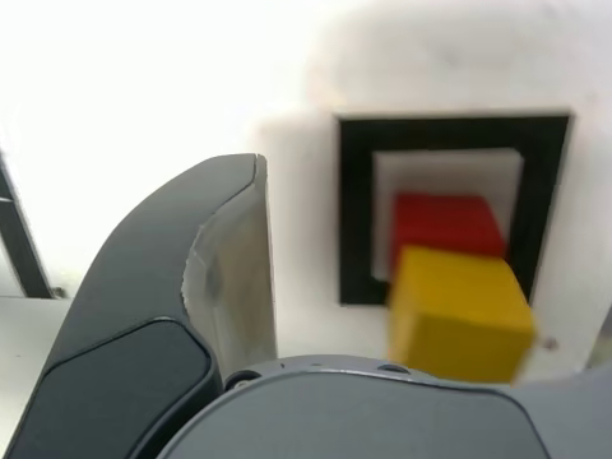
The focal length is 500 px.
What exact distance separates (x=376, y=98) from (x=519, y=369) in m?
0.117

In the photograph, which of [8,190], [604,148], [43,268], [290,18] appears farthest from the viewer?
[43,268]

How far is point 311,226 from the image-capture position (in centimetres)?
24.9

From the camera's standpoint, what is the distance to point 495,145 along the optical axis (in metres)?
0.221

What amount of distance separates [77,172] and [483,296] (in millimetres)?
195

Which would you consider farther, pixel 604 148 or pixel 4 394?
pixel 4 394

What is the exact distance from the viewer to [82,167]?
0.240 metres

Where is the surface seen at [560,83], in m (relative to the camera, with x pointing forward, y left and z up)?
(0.205, -0.102, 0.059)

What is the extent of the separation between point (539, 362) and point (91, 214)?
10.06 inches

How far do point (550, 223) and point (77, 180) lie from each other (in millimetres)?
230

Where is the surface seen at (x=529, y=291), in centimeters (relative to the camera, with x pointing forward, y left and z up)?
(26.0, -11.1, -3.1)

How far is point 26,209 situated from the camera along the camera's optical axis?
0.841ft

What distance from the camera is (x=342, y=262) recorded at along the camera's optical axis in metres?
0.259

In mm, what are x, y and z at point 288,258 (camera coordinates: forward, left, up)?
(261, 9, -15)

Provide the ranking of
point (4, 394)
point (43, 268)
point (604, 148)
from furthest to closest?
point (4, 394) > point (43, 268) > point (604, 148)

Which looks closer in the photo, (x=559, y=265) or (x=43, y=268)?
(x=559, y=265)

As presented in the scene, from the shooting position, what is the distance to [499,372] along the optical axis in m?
0.181

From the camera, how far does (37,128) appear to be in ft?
0.756

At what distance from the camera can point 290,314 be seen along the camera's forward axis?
280 mm

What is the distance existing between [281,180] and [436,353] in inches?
4.12

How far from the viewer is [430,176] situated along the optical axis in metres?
0.231

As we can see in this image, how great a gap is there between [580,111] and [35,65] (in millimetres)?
238

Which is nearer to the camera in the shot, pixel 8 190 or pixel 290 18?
pixel 290 18
